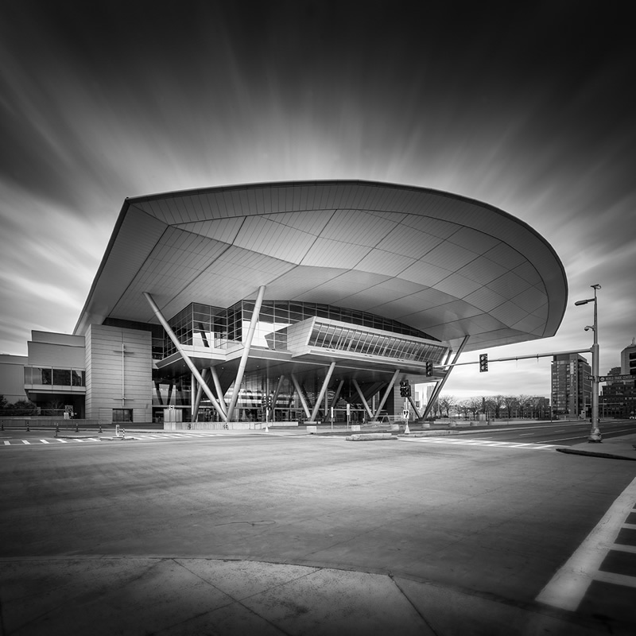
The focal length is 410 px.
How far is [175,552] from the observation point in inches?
185

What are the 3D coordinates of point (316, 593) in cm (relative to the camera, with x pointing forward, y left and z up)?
(358, 2, -241)

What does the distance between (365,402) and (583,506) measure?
5853cm

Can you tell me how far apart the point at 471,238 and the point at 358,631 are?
3689cm

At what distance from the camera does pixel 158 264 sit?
38062 mm

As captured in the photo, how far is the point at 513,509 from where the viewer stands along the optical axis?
679 cm

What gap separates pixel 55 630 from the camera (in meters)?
2.98

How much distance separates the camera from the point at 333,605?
3.36m

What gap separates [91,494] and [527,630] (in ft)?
27.3

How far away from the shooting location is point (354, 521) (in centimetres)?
601

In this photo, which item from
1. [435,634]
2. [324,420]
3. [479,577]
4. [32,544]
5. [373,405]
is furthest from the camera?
[373,405]

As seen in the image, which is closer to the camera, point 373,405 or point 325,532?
point 325,532

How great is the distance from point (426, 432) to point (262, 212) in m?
22.5

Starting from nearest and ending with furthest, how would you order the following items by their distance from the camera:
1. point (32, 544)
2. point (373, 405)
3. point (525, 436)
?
point (32, 544) < point (525, 436) < point (373, 405)

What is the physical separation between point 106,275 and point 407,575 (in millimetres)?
43295

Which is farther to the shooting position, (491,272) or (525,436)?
(491,272)

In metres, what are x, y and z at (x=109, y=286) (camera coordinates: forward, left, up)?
(43.88, 22.41, 3.37)

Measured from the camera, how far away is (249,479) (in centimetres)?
1012

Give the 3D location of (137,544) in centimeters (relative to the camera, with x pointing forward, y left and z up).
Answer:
(507, 224, -281)

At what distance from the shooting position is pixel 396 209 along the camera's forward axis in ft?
105

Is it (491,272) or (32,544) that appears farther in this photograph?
(491,272)

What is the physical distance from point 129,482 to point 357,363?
44.1 meters

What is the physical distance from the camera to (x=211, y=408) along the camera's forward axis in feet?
230
